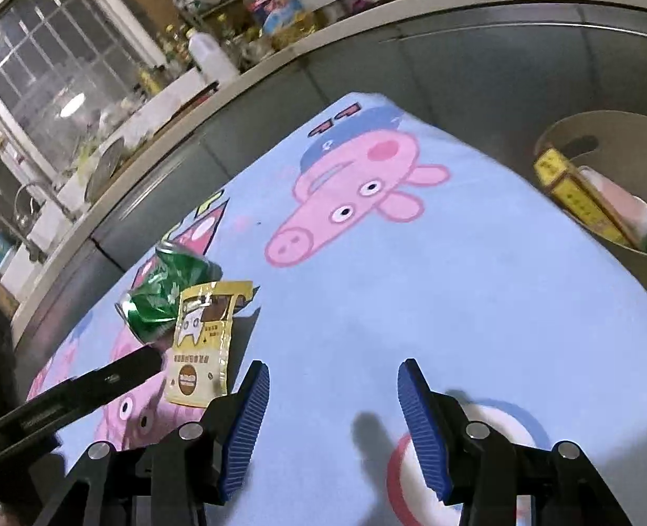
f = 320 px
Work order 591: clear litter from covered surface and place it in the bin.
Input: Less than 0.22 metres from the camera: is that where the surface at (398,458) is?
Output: Yes.
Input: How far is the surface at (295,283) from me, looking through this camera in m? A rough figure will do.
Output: ~0.23 metres.
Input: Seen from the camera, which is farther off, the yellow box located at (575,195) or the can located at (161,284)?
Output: The can.
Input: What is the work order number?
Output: Work order 591
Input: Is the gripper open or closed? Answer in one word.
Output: Open
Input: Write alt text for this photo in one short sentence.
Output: A robot gripper reaches over a blue cartoon-pig cloth with litter on it, in a kitchen.
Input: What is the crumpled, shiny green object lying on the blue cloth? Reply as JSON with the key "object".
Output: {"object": "crushed can"}
